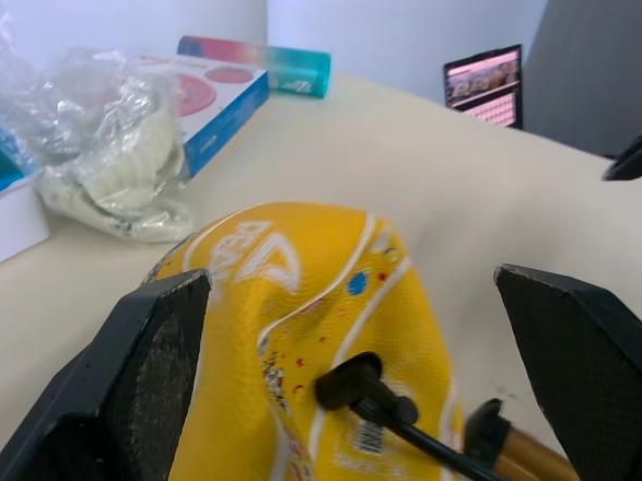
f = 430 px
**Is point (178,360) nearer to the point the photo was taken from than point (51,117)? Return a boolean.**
True

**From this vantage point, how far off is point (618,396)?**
6.4cm.

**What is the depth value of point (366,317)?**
20.4cm.

